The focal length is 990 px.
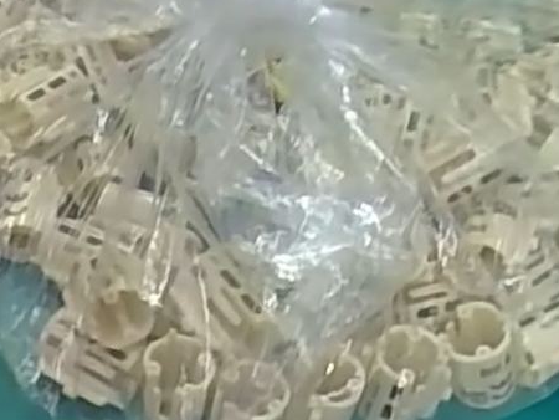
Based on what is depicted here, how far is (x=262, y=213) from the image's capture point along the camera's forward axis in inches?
6.97

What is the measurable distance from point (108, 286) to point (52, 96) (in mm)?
58

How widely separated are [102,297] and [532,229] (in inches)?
3.73

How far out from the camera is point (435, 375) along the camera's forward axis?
0.201 metres

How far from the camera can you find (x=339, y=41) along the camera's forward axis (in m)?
0.195

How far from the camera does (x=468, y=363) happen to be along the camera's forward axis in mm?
203

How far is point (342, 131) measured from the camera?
190 millimetres

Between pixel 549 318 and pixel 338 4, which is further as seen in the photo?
pixel 549 318

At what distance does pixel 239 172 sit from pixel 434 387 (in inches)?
2.51

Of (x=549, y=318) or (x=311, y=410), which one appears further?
(x=549, y=318)

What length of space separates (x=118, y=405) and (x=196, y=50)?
7.4 centimetres

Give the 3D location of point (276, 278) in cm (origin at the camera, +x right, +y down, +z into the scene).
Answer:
(-0.1, 1.2, 17.7)

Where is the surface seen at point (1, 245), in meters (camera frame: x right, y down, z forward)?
(-0.064, 0.008, 0.223)

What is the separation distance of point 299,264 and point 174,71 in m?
0.042

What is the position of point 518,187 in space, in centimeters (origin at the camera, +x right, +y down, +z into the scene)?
(5.2, -0.5, 22.6)

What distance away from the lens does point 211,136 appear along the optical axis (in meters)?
0.173

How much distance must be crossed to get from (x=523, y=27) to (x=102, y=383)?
0.160 meters

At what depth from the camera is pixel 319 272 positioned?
6.95 inches

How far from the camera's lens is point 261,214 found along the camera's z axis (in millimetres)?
177

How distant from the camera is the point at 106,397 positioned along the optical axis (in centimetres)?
20.3
